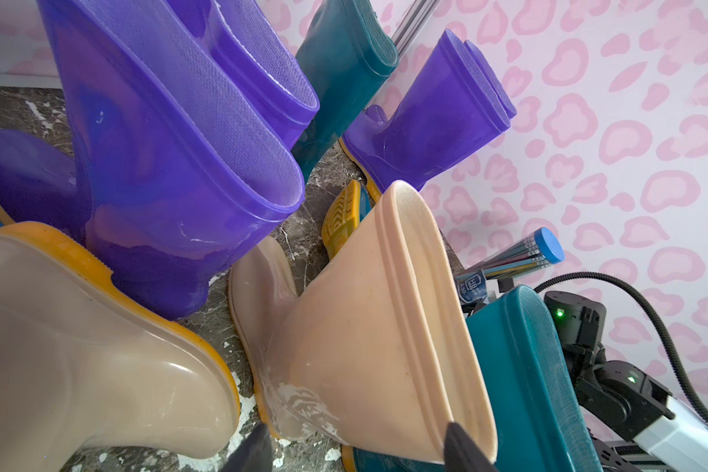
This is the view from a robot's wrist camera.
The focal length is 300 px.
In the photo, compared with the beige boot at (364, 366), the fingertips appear lower.
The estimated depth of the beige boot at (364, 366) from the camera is 0.197 meters.
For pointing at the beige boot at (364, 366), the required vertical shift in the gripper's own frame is down.
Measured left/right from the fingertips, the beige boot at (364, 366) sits 0.005 meters to the right.
